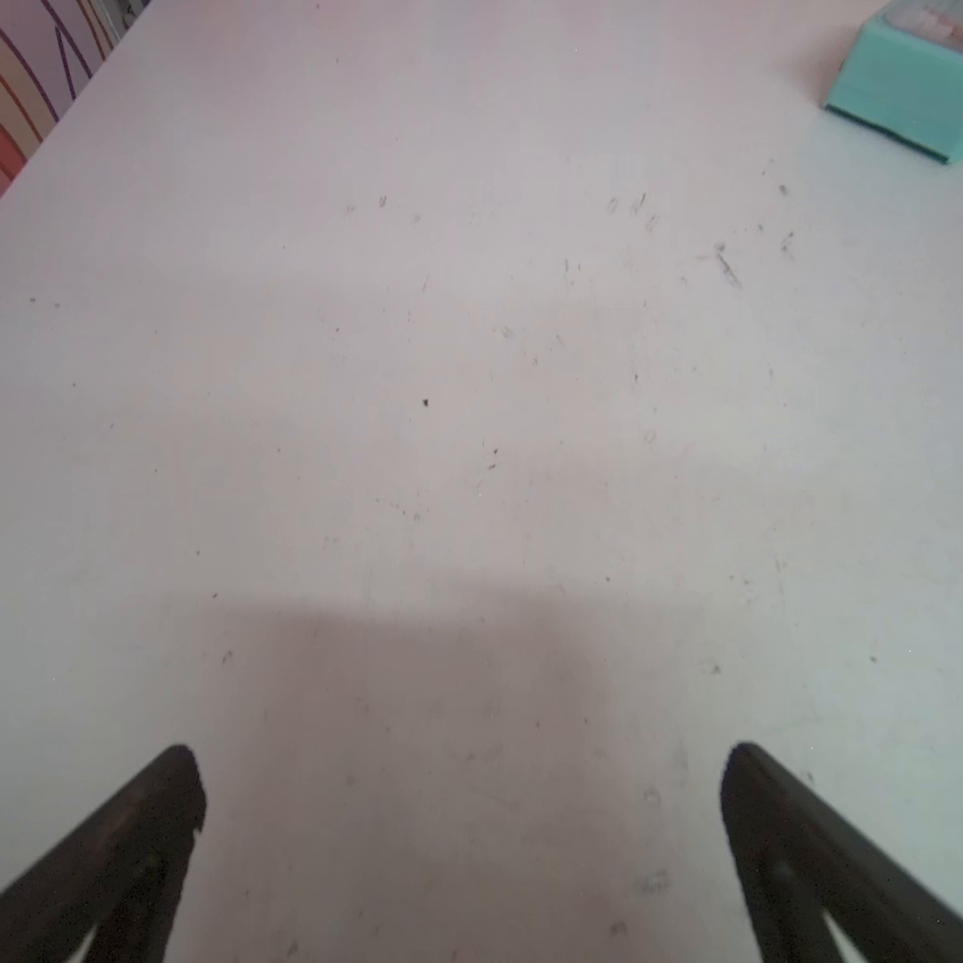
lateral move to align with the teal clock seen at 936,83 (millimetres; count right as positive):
187
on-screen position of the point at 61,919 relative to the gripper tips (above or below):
below
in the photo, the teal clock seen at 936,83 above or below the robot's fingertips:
above
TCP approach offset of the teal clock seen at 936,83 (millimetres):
185
